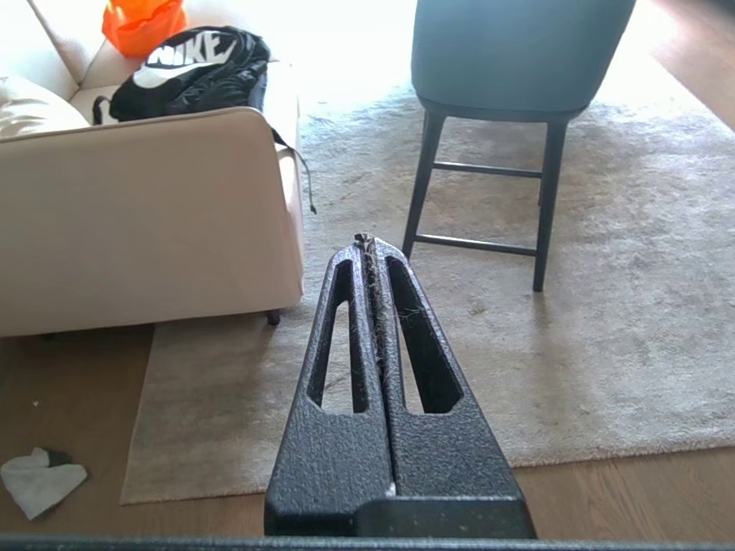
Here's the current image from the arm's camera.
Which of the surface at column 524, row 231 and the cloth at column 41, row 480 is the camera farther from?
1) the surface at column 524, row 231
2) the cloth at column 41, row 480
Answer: 1
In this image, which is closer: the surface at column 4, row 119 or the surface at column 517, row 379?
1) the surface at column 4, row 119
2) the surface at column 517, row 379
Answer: 1
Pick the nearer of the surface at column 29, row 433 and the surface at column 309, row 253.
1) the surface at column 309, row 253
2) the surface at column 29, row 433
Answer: 2
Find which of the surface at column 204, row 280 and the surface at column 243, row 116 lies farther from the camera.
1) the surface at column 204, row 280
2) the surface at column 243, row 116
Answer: 1
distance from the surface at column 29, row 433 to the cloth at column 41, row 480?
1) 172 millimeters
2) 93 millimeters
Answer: 1
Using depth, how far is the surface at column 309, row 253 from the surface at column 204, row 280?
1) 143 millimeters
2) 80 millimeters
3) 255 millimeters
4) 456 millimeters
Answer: 4
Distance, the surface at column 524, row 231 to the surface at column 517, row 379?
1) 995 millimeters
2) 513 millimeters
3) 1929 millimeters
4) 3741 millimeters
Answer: 2
